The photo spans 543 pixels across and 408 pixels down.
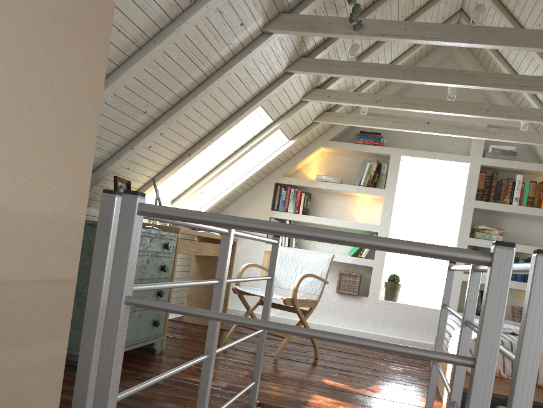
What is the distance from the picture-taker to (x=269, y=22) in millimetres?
2961

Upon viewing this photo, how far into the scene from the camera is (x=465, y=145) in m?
5.13

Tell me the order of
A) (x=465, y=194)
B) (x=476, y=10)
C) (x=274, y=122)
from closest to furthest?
(x=476, y=10), (x=274, y=122), (x=465, y=194)

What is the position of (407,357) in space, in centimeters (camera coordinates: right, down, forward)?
(120, 134, 467)

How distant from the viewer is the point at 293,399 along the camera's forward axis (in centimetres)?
276

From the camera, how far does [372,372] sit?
148 inches

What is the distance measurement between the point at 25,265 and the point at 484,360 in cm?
141

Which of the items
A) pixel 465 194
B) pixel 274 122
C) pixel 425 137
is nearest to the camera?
pixel 274 122

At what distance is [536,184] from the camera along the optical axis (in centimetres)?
479

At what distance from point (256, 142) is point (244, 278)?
2.25m

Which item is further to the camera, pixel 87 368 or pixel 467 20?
pixel 467 20

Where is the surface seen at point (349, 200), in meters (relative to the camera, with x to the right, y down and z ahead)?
(0.75, -0.03, 5.30)

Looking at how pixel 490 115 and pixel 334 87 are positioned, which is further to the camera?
pixel 334 87

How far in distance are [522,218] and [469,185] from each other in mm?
596

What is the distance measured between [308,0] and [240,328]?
115 inches

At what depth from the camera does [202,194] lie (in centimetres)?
491

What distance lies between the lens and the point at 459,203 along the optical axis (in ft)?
16.6

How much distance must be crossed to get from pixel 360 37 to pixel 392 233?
2.65 m

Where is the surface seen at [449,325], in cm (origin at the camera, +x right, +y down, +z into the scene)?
(121, 83, 364)

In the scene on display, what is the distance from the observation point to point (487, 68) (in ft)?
16.1

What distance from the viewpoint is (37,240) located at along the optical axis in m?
1.76

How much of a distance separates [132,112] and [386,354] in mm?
3041

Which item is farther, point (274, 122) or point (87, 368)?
point (274, 122)
